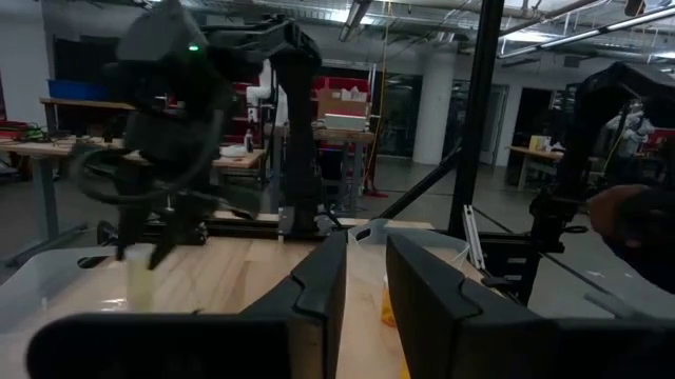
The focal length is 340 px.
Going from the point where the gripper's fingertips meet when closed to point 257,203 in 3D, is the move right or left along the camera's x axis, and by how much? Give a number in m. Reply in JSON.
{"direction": "left", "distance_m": 0.096}

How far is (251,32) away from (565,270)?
333.9 centimetres

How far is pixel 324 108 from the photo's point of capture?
2524mm

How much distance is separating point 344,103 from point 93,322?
8.642 feet

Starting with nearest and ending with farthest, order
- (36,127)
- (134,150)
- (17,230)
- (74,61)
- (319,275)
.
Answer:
(319,275) → (134,150) → (36,127) → (17,230) → (74,61)

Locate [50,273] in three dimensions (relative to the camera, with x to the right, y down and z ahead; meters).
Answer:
(-0.420, 0.117, 0.489)

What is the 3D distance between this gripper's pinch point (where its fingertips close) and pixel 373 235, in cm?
61.5

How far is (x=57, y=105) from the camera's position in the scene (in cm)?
311.1

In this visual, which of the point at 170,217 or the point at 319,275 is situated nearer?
the point at 319,275

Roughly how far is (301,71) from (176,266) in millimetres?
417

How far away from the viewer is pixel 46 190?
7.733 ft

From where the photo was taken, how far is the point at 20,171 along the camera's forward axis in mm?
3419

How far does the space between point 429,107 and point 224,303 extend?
16.394ft

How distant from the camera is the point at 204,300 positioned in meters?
0.506

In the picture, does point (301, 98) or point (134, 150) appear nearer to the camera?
point (134, 150)

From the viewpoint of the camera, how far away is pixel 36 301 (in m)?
0.459

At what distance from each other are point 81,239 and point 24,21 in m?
2.913

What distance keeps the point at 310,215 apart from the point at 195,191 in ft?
1.486

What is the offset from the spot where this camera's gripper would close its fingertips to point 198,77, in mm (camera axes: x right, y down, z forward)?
(-148, -132, 222)

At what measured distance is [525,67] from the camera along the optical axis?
4958 millimetres

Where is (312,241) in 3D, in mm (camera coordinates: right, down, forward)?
(-62, 110, 770)

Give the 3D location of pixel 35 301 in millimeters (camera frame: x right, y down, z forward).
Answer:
(-413, 148, 458)

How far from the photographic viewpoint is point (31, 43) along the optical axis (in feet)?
12.108

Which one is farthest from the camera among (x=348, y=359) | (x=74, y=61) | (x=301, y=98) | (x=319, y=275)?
(x=74, y=61)

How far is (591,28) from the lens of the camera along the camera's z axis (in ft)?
14.282

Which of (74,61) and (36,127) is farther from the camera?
(74,61)

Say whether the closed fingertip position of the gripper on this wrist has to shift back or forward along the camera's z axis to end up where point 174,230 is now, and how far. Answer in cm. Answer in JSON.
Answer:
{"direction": "forward", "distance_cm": 22.7}
